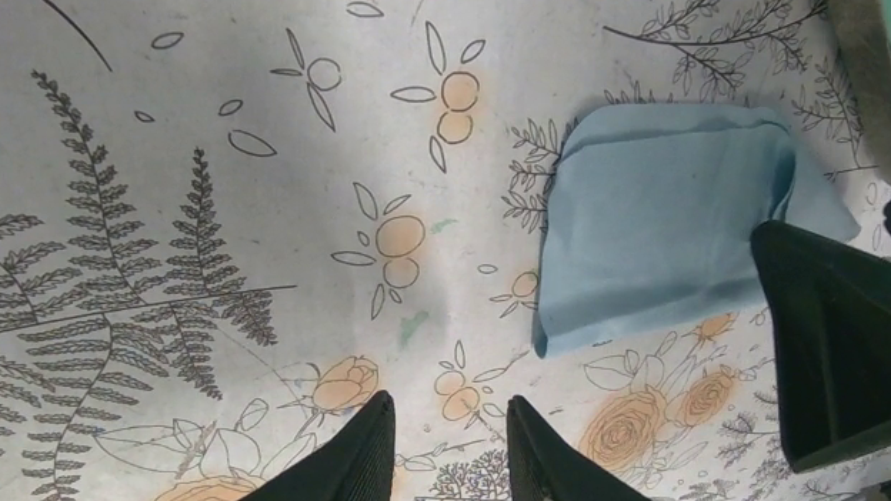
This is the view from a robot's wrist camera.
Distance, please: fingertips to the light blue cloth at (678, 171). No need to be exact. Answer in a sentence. The distance from the fingertips to the light blue cloth is 10 cm.
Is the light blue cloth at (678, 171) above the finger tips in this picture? Yes.
